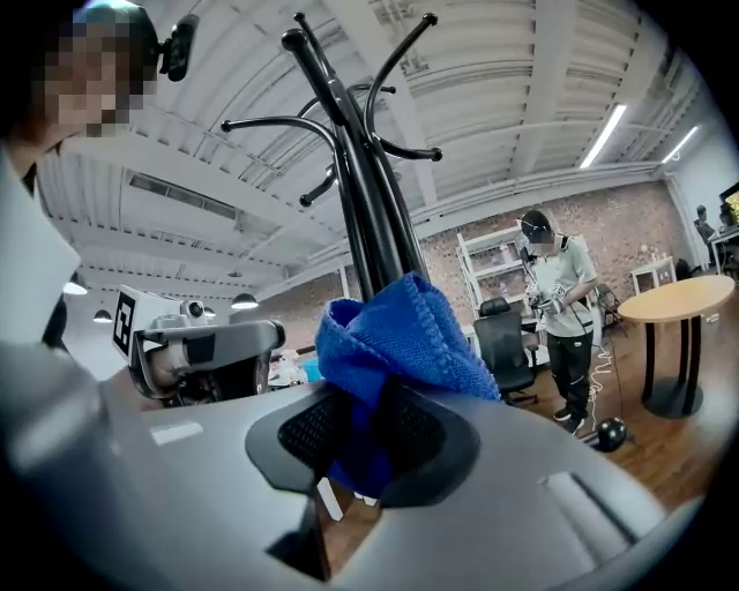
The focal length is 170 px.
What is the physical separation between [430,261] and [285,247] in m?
2.845

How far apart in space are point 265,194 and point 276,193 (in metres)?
0.158

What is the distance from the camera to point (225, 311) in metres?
4.940

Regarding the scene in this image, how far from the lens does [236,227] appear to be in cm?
207.4

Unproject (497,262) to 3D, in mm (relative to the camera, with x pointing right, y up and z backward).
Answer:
(2094, 473, -2411)

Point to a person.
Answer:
(565, 312)

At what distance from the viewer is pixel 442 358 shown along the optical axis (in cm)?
8.0

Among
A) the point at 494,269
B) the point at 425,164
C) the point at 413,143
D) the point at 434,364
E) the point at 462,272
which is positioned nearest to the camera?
the point at 434,364

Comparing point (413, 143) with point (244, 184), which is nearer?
point (413, 143)

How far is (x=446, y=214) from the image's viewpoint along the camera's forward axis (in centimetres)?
281.2

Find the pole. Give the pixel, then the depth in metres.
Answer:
(375, 219), 0.137 metres

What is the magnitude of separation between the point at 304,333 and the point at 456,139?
4583 mm

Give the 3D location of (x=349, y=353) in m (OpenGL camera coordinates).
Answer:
(-0.009, -0.032, -0.087)

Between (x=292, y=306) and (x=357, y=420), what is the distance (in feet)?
14.896

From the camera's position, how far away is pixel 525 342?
191.8 cm

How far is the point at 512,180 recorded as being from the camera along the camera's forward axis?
1.895m

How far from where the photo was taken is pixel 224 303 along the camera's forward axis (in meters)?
4.955

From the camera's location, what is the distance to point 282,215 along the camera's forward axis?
2.244 meters

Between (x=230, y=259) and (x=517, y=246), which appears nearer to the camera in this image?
(x=517, y=246)
